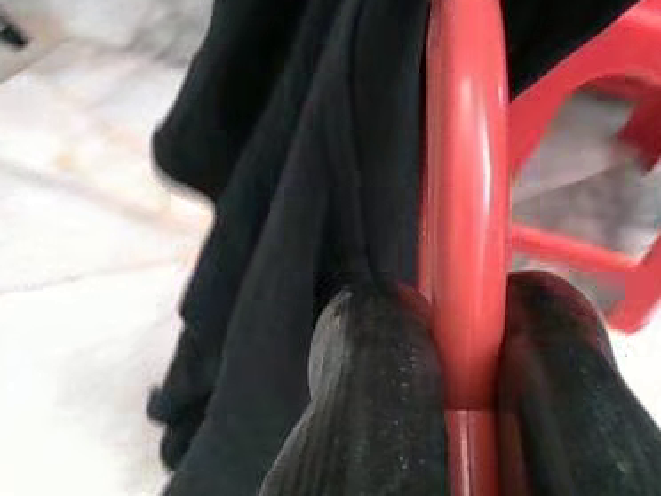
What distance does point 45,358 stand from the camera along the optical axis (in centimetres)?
77.5

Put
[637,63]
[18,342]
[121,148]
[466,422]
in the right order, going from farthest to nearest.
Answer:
[121,148] > [18,342] > [637,63] > [466,422]

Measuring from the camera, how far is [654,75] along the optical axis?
0.620 meters

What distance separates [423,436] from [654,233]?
1.047 m

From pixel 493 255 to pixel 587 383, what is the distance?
21 millimetres

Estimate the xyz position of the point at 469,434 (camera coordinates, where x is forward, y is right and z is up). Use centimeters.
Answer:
(7.5, 1.5, -2.0)

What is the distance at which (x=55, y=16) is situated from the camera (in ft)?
3.236

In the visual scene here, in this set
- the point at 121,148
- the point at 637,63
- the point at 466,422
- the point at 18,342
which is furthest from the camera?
the point at 121,148

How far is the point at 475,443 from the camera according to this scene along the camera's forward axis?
0.075 meters

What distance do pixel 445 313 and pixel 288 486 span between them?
2.9cm

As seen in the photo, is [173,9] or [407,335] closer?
[407,335]

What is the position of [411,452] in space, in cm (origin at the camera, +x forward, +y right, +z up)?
(6.0, 0.7, -1.8)

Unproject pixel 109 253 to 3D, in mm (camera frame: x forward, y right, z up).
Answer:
(845, -249, -7)

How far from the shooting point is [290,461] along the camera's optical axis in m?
0.065

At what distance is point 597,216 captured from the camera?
1.006 m

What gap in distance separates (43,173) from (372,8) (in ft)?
2.715

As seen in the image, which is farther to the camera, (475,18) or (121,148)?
(121,148)

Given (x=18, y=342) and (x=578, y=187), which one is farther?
(x=578, y=187)

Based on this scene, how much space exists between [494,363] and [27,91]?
95.7 cm

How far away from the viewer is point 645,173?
3.471 ft

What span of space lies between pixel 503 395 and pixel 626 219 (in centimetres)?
102.1

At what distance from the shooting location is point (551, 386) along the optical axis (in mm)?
67

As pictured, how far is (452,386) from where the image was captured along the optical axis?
0.259 feet
